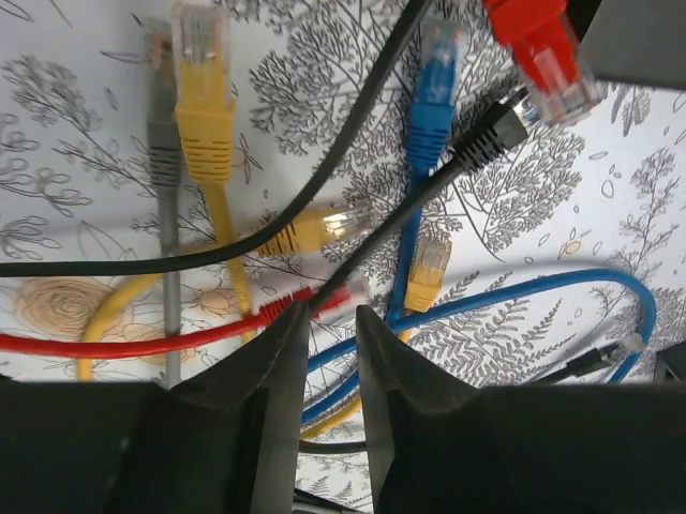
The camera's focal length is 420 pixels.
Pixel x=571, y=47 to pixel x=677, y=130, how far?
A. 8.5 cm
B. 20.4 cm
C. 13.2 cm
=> A
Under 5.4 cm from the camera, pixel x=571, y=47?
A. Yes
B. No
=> B
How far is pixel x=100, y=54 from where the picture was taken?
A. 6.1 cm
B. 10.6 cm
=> B
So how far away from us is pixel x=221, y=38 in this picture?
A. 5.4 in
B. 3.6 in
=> B
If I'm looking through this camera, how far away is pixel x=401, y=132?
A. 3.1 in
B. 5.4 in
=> B
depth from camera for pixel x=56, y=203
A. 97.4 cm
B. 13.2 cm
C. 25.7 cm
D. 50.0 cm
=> B
